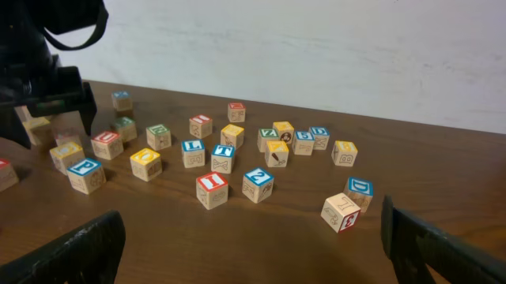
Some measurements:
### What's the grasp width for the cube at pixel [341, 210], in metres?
0.045 m

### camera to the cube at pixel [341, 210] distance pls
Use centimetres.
29.7 cm

